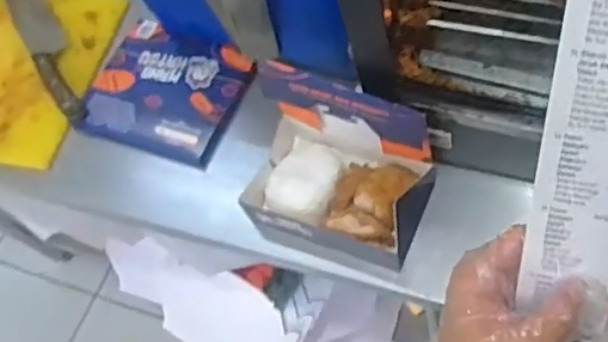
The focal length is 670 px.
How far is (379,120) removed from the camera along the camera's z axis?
0.618 meters

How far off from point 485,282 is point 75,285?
4.375 ft

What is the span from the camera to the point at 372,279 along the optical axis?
0.708m

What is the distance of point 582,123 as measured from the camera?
322 millimetres

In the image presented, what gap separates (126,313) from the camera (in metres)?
1.520

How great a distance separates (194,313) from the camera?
1.147 m

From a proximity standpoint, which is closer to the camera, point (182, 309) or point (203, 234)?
point (203, 234)

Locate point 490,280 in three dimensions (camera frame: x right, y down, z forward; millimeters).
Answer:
(110, 65, 386)

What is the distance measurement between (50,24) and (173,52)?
164 millimetres

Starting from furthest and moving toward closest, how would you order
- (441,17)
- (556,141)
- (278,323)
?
(278,323), (441,17), (556,141)

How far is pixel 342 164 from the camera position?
71.5 centimetres

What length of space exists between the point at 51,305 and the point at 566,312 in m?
1.400

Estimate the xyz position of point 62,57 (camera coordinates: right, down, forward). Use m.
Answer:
(-0.281, -0.137, 0.862)

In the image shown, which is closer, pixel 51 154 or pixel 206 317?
pixel 51 154

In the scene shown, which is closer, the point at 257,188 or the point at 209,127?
the point at 257,188

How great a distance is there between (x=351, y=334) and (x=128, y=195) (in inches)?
22.42

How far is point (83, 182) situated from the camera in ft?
2.674

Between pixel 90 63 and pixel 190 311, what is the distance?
1.527ft

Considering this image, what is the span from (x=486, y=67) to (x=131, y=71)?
1.437 ft

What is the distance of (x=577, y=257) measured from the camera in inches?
14.55

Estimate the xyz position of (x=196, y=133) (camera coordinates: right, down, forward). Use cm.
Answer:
(-11.7, -4.3, 79.0)

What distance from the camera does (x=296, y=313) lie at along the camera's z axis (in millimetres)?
1103

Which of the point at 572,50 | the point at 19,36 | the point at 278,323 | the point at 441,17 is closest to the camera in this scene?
the point at 572,50
